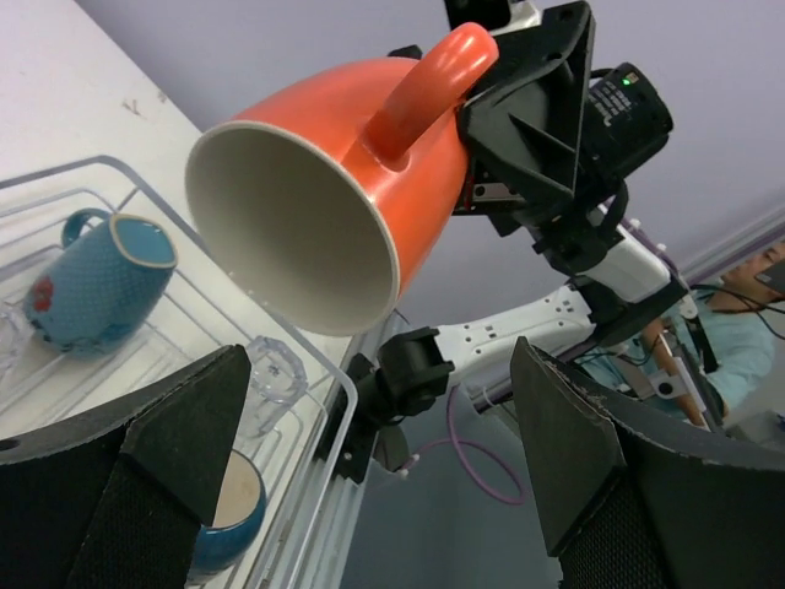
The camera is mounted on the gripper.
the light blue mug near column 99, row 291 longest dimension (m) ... 0.119
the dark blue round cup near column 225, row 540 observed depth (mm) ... 304
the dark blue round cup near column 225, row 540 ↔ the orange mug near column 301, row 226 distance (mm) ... 228
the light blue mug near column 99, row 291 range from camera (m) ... 0.337
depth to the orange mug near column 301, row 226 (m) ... 0.191
